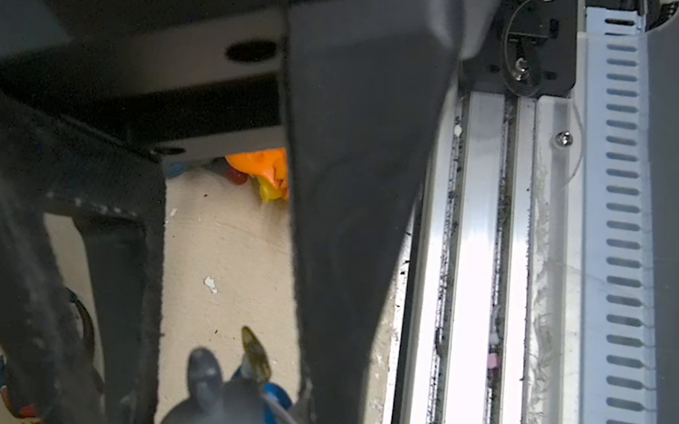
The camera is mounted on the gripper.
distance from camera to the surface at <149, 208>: 124 millimetres
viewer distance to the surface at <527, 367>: 323 millimetres
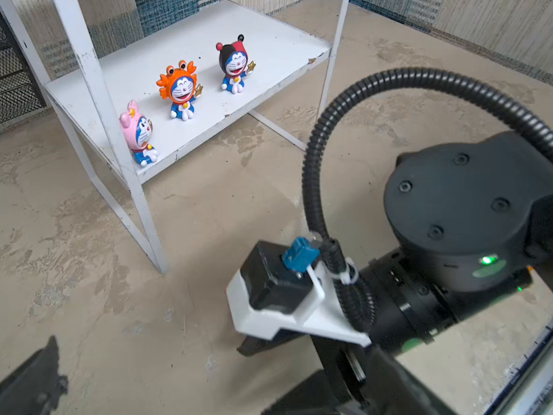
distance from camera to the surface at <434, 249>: 162 millimetres
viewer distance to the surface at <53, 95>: 307 millimetres
